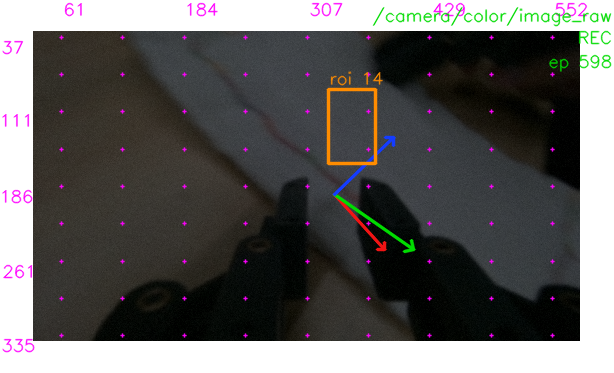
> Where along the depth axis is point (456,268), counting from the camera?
It's about 6.2cm away.
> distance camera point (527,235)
Maybe 19.6cm.
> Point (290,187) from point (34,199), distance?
I'd say 10.9cm.
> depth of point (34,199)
Close to 11.7cm.
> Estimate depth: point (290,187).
Maybe 10.5cm.
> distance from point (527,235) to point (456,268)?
The distance is about 18.3cm.
